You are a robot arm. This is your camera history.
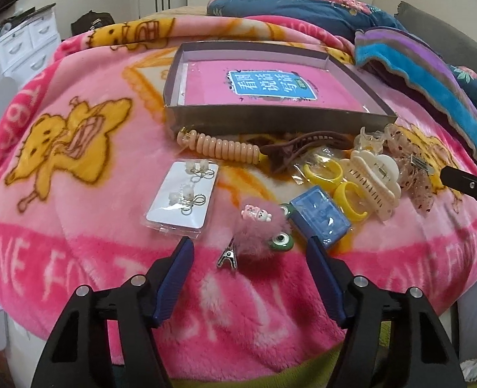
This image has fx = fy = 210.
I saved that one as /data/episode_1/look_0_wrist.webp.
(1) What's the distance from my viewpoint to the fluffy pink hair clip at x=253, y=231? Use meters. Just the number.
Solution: 0.118
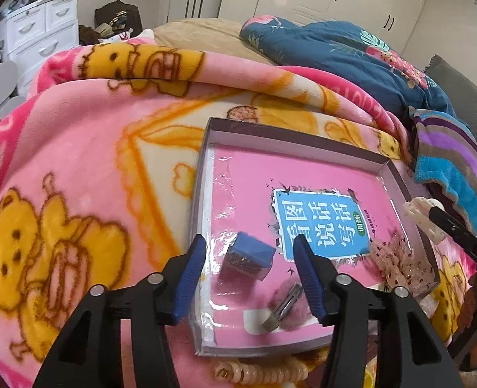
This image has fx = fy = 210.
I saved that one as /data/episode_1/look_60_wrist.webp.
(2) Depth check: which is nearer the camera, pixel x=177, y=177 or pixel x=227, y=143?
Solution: pixel x=177, y=177
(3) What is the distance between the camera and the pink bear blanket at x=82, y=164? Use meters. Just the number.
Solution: 0.187
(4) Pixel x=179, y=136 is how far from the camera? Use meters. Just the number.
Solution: 0.246
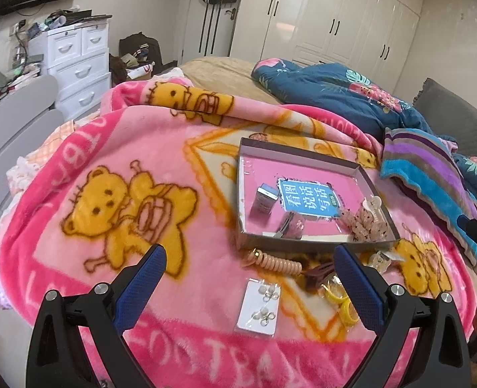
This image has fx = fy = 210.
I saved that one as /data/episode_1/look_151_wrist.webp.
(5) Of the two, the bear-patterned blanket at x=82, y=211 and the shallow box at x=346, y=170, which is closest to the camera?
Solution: bear-patterned blanket
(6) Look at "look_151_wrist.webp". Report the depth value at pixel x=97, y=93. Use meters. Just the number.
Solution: 1.050
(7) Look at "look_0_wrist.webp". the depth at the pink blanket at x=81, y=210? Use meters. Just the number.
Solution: 0.132
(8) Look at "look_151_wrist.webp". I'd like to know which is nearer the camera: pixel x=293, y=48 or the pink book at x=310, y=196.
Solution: pink book at x=310, y=196
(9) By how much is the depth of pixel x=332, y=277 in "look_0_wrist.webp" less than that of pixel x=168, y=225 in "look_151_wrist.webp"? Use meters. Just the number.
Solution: 0.195
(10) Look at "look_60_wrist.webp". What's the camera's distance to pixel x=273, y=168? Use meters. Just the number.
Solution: 0.251
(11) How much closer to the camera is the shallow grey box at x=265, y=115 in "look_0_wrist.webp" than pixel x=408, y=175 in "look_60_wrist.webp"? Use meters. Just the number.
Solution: 0.131
